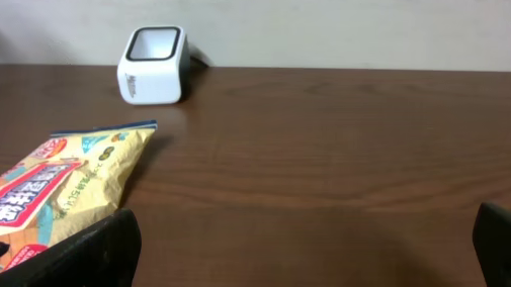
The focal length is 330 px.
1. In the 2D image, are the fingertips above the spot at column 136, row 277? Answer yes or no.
Yes.
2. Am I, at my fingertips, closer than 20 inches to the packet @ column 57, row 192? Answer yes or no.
Yes.
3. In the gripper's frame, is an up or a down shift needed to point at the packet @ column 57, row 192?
Down.
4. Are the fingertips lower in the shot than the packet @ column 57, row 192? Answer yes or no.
Yes.
